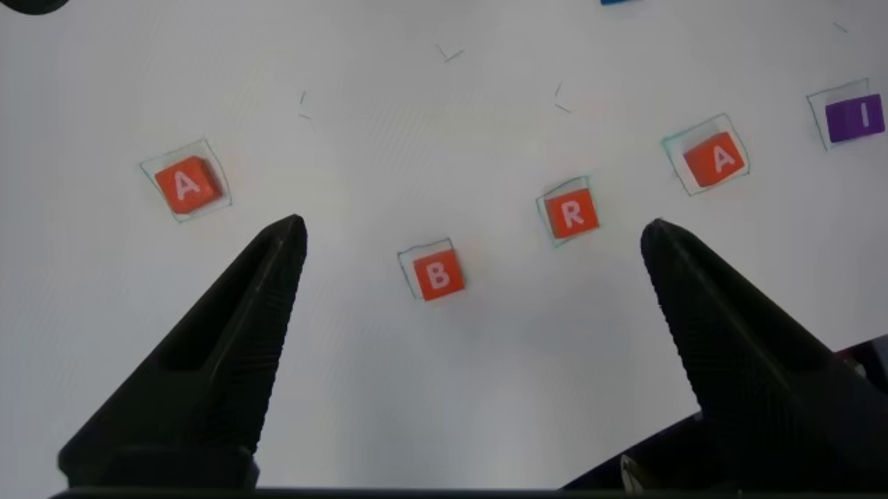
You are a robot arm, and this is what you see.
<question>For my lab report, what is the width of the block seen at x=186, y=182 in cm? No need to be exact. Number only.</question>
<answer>3</answer>
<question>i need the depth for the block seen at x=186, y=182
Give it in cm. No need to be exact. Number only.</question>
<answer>30</answer>
